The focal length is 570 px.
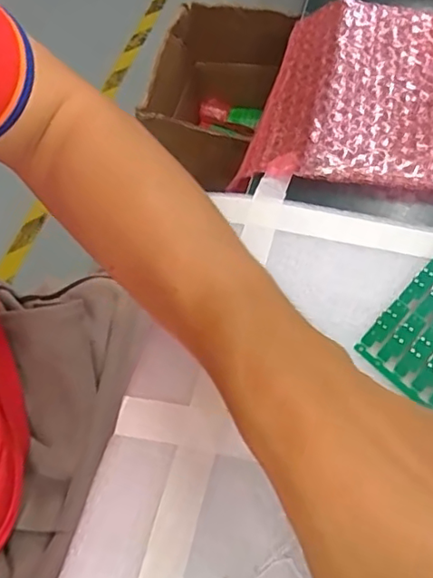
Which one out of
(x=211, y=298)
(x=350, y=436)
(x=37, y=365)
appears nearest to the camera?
(x=350, y=436)

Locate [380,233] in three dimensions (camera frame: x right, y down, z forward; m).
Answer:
(0.103, -0.035, 0.344)

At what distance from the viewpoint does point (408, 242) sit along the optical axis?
0.338m

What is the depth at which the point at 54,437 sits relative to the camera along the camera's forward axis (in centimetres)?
49.3

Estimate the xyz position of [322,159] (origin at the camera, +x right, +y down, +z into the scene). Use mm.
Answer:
(72, -87, 368)

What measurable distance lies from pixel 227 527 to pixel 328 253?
0.508 ft

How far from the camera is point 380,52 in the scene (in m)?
0.396

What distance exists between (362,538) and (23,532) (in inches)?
14.36

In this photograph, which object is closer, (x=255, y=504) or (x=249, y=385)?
(x=249, y=385)

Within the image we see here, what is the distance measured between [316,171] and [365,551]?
0.241 metres

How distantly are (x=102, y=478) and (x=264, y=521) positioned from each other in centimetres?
8.1

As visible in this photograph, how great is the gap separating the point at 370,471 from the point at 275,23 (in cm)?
82.2

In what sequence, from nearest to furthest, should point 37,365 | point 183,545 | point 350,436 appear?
point 350,436, point 183,545, point 37,365

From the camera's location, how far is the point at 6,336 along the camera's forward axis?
491 millimetres

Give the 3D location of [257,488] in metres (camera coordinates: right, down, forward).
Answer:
(0.021, 0.093, 0.283)

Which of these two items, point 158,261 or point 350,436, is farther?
point 158,261

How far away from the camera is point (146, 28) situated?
1.611 meters

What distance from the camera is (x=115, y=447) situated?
304 millimetres

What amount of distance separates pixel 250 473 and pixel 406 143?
236mm

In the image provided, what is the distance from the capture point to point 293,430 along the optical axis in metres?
0.204

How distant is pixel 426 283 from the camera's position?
0.311m

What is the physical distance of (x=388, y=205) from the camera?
0.366 m
